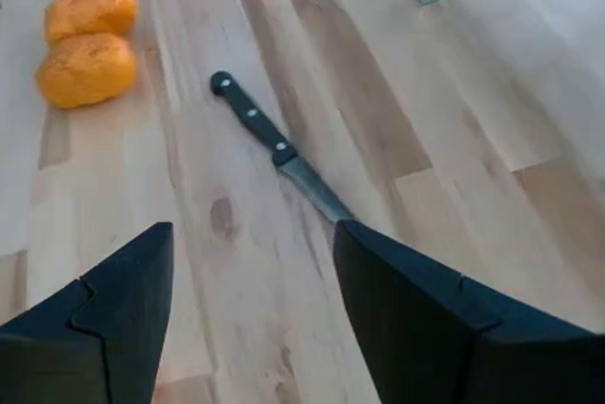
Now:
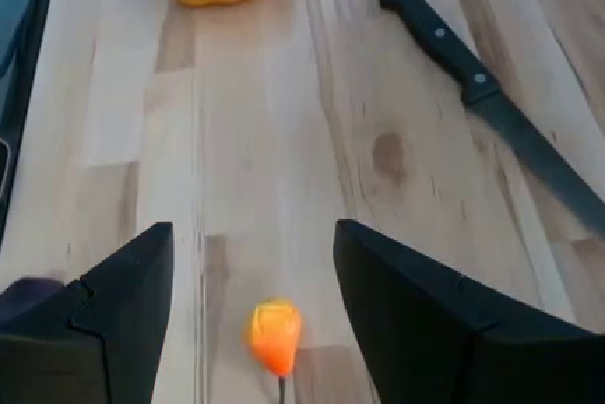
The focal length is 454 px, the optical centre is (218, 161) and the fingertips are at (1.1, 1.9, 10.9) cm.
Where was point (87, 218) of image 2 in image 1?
out of view
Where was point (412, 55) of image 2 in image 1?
[237, 131]
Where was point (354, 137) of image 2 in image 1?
[195, 204]
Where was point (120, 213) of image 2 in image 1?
[13, 299]
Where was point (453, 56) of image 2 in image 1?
[262, 130]
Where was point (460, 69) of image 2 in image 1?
[268, 140]
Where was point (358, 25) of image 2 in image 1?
[196, 111]
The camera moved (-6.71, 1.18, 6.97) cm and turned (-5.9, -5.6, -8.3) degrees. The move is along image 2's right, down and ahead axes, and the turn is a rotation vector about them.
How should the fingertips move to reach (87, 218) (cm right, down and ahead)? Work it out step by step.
In image 1: out of view, so can't triangulate
Depth by eye ≈ 29.0 cm
Right of the camera = (x - centre x) · depth / focal length = (87 - 218) · 29.0 / 454 = -8.4 cm
Down from the camera = (y - centre y) · depth / focal length = (218 - 161) · 29.0 / 454 = 3.6 cm
From the fingertips = (right, down, depth) - fingertips = (-8.4, 3.6, 29.0) - (1.1, 1.9, 10.9) = (-9.5, 1.7, 18.1) cm
Would the fingertips close on that exact spot? no
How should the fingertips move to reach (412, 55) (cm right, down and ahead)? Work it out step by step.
In image 1: (237, 131)
Lens distortion: small
With the camera's turn undone = (237, 131) rotated by (5.9, 5.6, 8.3) degrees = (290, 90)
Shift in x = 290 - 412 = -122 px
Pixels from centre = 290 - 218 = 72 px
Depth = (focal length · move right - pixels from centre · move ahead) / shift = (454 · (-6.71) - 72 · 6.97) / (-122) = (-3046.34 - 501.84) / (-122) = -3548.18 / (-122) = 29.1 cm
Right of the camera ≈ 12.6 cm
Down from the camera ≈ -6.8 cm
From the fingertips = (right, down, depth) - fingertips = (12.6, -6.8, 29.1) - (1.1, 1.9, 10.9) = (11.5, -8.7, 18.2) cm
Would the fingertips close on that exact spot? no
